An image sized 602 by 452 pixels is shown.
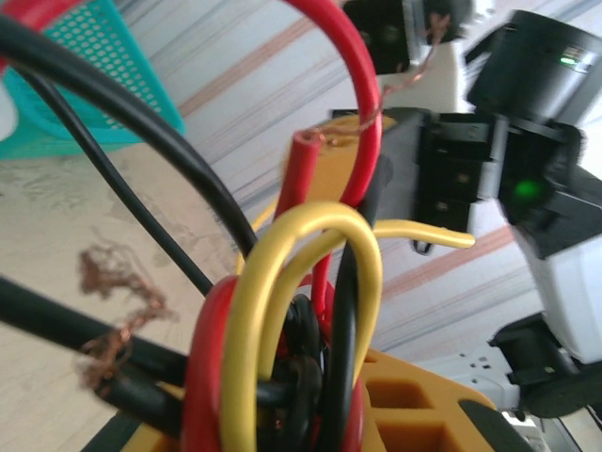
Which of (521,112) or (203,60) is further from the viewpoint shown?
(203,60)

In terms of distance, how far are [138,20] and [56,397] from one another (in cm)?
69.3

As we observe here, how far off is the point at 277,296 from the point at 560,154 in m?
0.258

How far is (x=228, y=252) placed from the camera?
0.691 meters

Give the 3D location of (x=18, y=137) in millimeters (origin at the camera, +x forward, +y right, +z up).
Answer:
(316, -243, 75)

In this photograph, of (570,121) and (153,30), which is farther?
(153,30)

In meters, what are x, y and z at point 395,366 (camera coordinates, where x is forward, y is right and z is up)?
(0.076, 0.020, -0.030)

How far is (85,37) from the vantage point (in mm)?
510

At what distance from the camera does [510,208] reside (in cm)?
26.8

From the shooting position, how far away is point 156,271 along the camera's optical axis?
1.614 feet

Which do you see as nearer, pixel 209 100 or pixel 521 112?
pixel 521 112

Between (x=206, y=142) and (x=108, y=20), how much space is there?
281 millimetres

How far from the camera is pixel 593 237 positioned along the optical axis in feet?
0.879

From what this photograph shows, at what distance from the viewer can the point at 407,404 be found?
7.1 centimetres

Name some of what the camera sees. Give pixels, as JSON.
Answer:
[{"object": "cables", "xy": [301, 312]}]

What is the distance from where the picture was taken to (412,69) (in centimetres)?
19.3

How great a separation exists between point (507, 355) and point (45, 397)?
1.552ft

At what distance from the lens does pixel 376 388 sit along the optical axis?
0.236ft
